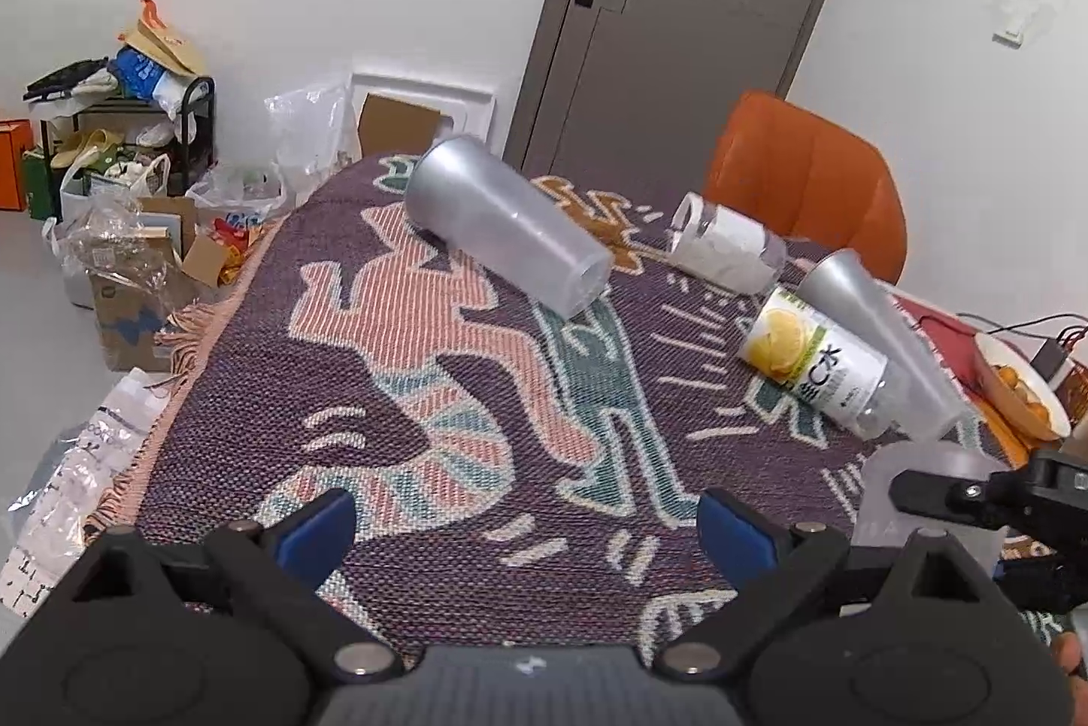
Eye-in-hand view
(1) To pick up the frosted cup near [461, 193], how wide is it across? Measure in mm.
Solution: The frosted cup near [461, 193]: about 68 mm.
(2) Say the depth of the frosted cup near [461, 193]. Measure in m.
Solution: It's 0.385 m away.
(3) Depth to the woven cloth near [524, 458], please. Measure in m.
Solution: That's 0.287 m.
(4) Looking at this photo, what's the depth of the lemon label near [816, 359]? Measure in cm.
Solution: I'd say 36.0 cm.
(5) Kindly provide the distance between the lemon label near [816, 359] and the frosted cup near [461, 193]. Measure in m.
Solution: That's roughly 0.280 m.
